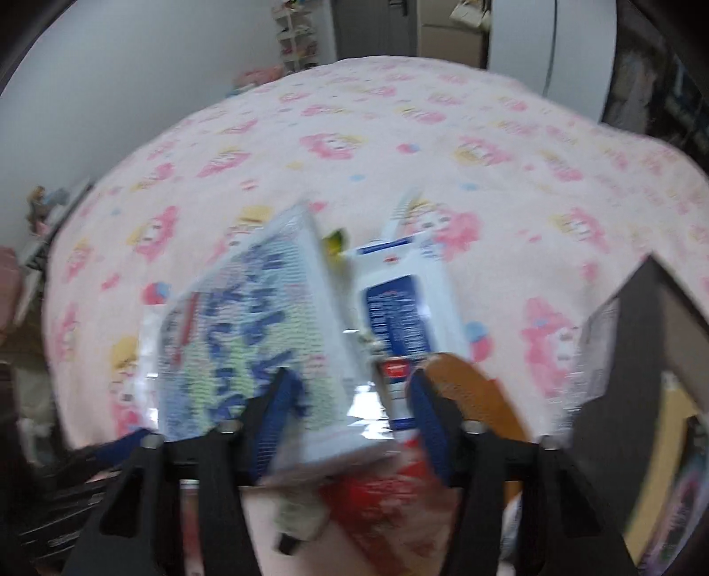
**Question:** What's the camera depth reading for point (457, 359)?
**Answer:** Its depth is about 6.4 inches.

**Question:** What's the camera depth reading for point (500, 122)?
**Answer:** Its depth is about 16.2 inches.

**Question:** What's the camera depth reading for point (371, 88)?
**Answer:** Its depth is about 20.9 inches.

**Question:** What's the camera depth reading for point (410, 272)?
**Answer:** Its depth is about 8.1 inches.

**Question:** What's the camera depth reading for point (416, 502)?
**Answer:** Its depth is about 5.2 inches.

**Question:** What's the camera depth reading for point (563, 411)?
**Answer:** Its depth is about 6.0 inches.

